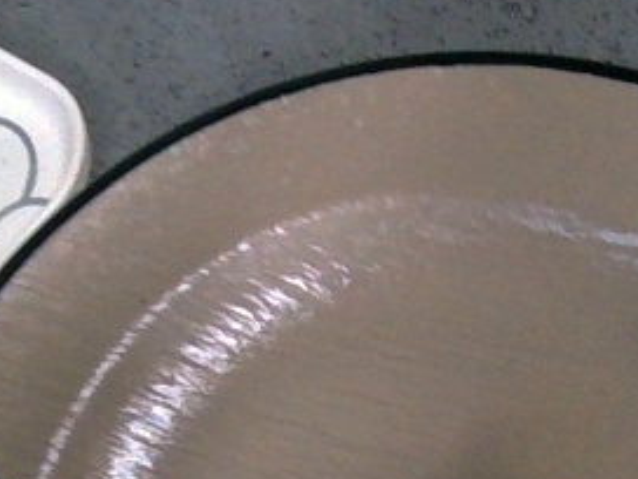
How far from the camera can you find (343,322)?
0.207m

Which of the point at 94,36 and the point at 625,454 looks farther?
the point at 94,36

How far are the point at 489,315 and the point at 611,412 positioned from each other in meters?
0.033

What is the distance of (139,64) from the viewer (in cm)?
28.9

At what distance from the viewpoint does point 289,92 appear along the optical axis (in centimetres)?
21.2

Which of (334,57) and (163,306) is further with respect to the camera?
(334,57)

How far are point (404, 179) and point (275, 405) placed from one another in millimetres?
57

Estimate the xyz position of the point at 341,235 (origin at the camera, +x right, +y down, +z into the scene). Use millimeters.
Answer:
(5, 0, 211)

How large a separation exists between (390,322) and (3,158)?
13.8 cm

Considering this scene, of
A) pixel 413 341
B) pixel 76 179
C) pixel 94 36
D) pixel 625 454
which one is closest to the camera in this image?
pixel 625 454

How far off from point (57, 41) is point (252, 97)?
0.378ft

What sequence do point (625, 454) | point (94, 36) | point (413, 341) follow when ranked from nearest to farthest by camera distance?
point (625, 454) → point (413, 341) → point (94, 36)

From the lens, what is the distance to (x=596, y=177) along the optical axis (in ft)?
0.650

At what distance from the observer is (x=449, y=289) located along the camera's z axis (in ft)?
0.673

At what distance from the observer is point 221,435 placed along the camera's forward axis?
19.9cm

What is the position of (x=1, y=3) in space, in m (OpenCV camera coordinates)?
(-0.104, -0.077, 0.315)

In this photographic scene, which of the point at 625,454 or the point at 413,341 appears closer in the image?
the point at 625,454

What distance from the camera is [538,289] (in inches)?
7.90

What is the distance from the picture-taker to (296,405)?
0.660 ft

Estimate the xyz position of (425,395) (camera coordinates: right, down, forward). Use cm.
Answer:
(2.3, 3.3, 19.8)

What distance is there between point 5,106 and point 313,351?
14.1cm

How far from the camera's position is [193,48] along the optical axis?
28.8 cm

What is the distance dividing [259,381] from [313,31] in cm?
12.1
